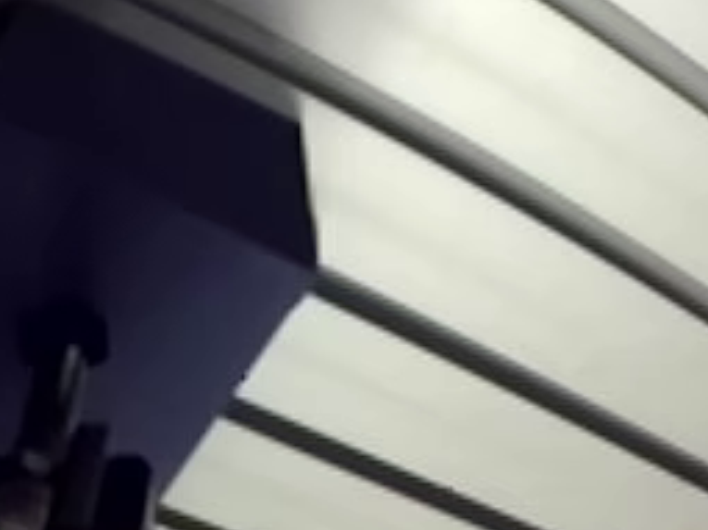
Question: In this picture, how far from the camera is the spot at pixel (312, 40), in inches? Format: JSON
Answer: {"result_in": 9.9}

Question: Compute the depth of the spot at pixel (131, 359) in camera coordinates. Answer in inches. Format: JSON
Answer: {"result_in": 8.3}

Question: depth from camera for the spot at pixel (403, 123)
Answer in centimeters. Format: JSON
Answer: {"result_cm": 27.2}

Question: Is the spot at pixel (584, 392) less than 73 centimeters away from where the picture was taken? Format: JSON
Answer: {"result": true}

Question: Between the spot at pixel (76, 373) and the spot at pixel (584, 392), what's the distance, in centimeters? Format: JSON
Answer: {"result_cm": 17.2}

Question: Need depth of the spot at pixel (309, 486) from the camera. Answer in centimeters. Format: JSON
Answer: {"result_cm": 32.6}

